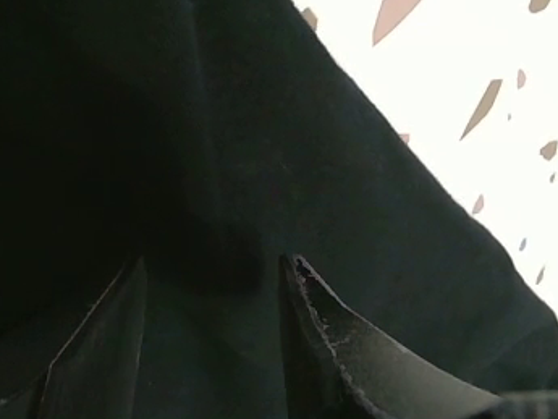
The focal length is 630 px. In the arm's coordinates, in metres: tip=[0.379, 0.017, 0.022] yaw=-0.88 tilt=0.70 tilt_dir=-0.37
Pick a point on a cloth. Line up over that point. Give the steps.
Cloth: at (15, 62)
Spot straight below the gripper: (192, 249)
Gap right in the picture ≈ -0.032 m
Gap up in the picture ≈ 0.054 m
Picture right, in the arm's axes = (cos(yaw), sin(yaw)) = (cos(-0.88), sin(-0.88)) = (0.637, -0.771)
Picture up, in the arm's axes = (-sin(yaw), cos(yaw)) = (0.771, 0.637)
Move = gap right * picture right + gap up * picture up = -0.032 * (0.637, -0.771) + 0.054 * (0.771, 0.637) = (0.021, 0.059) m
Goal = tip + move = (0.379, 0.017) + (0.021, 0.059) = (0.400, 0.076) m
Distance to move = sqrt(0.021^2 + 0.059^2) = 0.063 m
Already lined up (within 0.02 m)? 0.063 >= 0.02, so no
